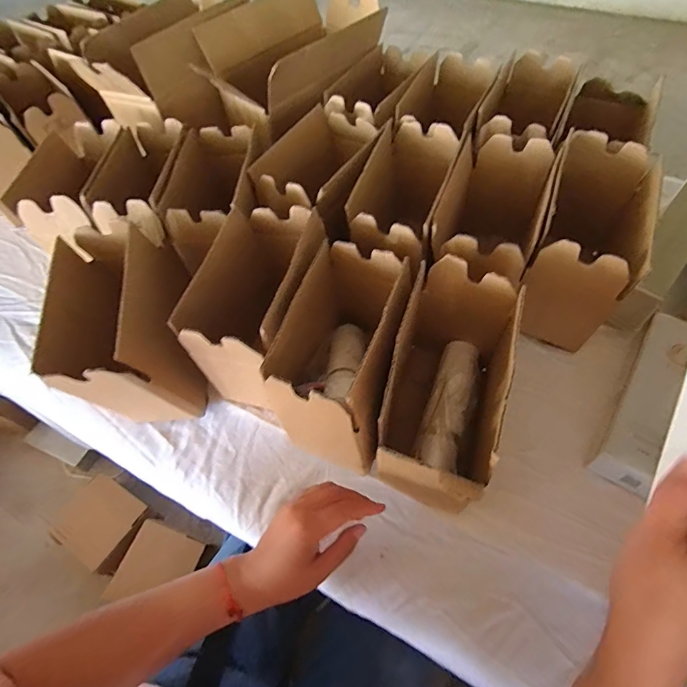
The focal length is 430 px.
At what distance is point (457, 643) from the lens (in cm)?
40.4

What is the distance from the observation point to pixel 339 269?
485 mm

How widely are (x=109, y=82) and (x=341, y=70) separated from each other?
365 mm

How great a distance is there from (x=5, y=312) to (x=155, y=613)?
609 millimetres

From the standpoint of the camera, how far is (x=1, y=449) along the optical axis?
136.8 centimetres

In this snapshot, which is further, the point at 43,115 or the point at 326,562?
the point at 43,115

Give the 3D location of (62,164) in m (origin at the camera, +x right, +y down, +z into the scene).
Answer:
(-0.427, -0.272, 0.653)

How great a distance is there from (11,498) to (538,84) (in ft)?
5.46

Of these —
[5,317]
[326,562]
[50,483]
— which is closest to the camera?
[326,562]

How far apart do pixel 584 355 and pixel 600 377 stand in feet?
0.11

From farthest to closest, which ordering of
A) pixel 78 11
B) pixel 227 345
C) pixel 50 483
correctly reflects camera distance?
pixel 50 483
pixel 78 11
pixel 227 345

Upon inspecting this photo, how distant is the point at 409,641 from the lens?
1.365 ft

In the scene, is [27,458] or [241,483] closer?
[241,483]

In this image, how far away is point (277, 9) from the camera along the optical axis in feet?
2.44

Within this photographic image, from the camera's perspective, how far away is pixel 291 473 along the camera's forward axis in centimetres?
50.5

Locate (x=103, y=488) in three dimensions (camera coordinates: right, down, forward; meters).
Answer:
(-0.738, 0.447, 1.310)

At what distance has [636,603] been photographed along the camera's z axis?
249 millimetres

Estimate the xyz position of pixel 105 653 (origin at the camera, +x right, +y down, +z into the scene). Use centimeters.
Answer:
(-19.2, 25.0, 34.2)

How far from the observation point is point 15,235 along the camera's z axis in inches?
32.59

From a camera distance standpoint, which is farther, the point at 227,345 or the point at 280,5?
the point at 280,5

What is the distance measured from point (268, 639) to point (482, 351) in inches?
17.24

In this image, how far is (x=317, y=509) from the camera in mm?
380

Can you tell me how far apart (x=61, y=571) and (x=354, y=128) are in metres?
1.25
